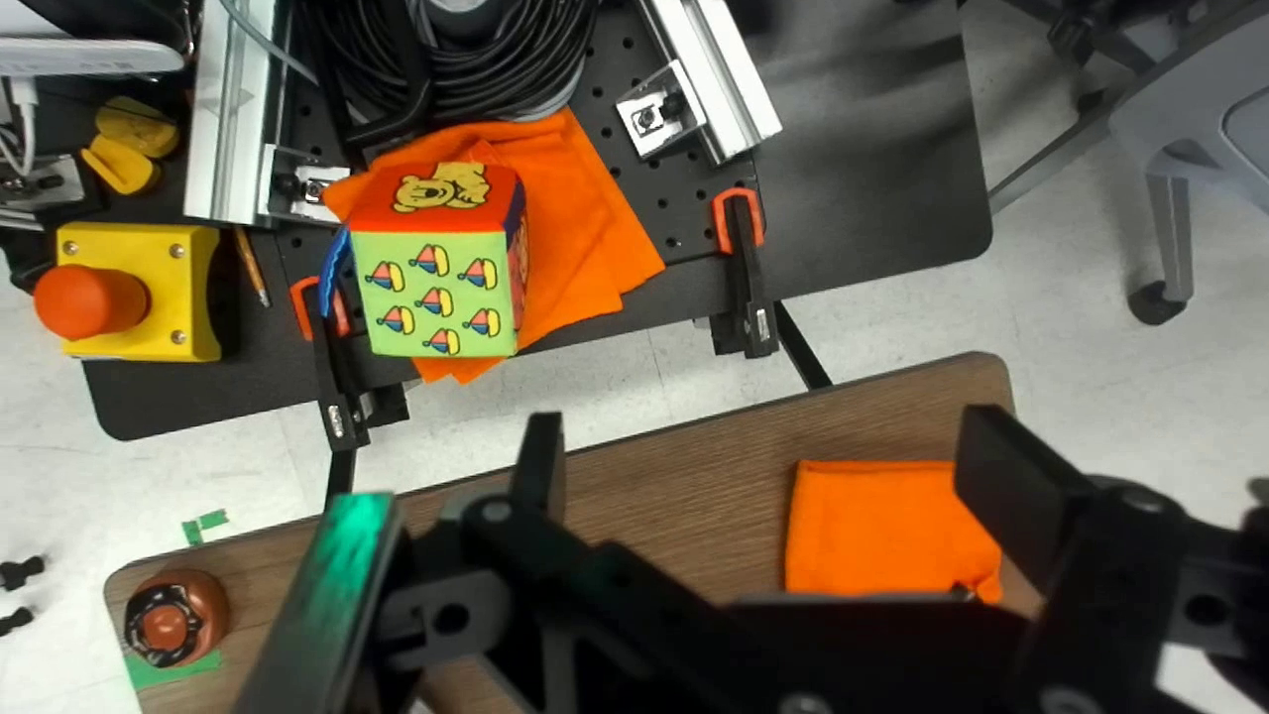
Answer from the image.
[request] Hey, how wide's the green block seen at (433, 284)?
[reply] 7.8 centimeters
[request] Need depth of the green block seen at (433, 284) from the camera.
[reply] 35.8 centimeters
